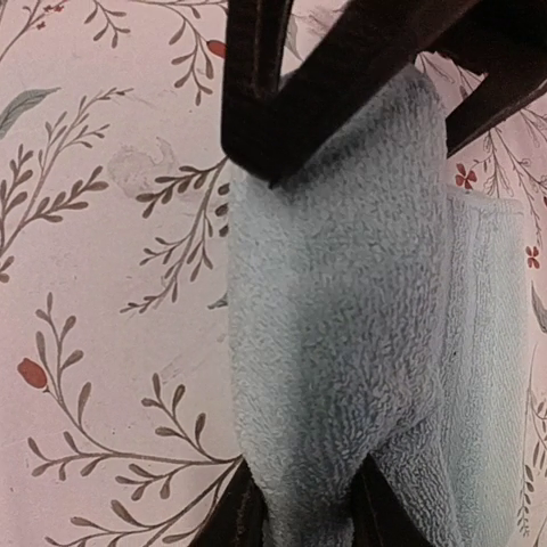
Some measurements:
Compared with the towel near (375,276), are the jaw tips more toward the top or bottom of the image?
The jaw tips are nearer the bottom of the image than the towel near (375,276).
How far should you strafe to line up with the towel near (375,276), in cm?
It's 1.5cm right.
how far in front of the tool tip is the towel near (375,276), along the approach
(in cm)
That'd be 1.6cm.
